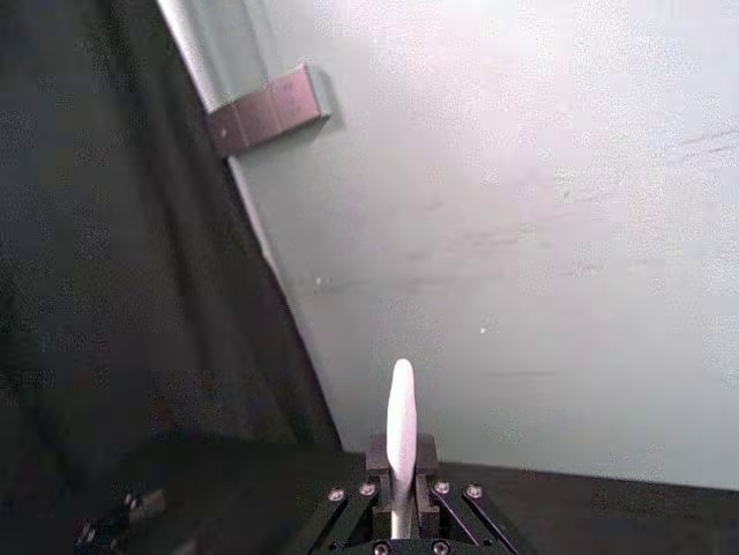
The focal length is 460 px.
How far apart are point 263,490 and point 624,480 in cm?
44.4

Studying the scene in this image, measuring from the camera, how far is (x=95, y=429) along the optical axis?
2.637 feet

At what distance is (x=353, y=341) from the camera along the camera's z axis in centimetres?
96.3

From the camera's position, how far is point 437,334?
2.819 ft

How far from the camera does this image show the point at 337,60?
0.759 metres

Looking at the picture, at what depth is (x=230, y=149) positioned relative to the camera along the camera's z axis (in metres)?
0.891

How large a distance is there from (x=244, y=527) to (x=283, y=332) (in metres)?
0.458

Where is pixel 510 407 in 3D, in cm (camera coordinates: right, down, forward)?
(26.3, 23.9, 83.8)

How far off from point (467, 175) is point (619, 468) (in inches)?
22.38

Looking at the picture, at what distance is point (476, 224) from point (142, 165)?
2.026 feet

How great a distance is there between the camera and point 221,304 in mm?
941

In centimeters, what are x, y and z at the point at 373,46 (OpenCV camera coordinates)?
(0.8, -37.0, 72.3)

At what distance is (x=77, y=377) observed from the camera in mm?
782

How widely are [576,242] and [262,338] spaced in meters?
0.642

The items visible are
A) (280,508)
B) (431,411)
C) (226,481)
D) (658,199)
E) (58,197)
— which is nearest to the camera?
(280,508)

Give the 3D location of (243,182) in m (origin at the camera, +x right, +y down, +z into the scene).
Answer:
(-0.261, -0.200, 0.946)

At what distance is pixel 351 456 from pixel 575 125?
558 mm

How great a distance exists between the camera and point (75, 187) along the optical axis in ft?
2.529

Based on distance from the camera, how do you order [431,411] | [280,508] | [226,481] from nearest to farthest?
[280,508] → [226,481] → [431,411]

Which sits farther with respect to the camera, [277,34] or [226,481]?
[277,34]

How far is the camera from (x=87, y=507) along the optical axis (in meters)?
0.723

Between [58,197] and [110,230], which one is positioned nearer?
[58,197]

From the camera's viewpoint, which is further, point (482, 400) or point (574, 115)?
point (482, 400)
